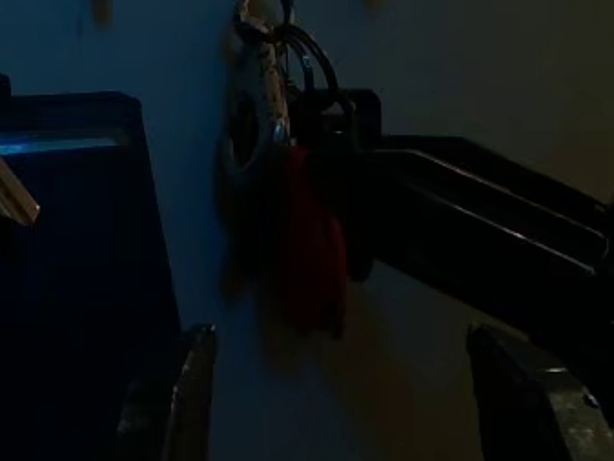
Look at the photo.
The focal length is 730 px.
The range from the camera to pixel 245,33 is 7.9 inches.
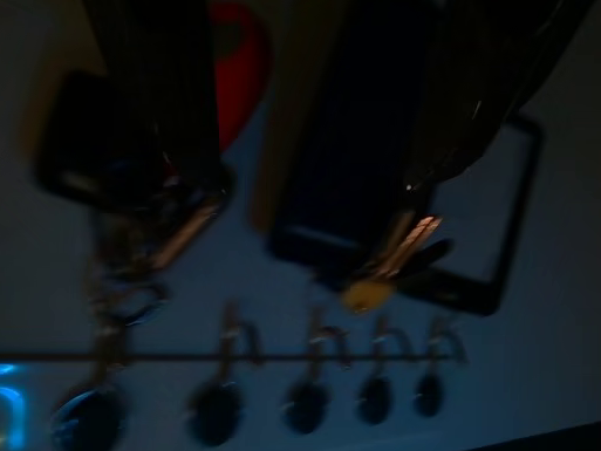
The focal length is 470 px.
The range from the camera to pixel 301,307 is 7.9 inches.
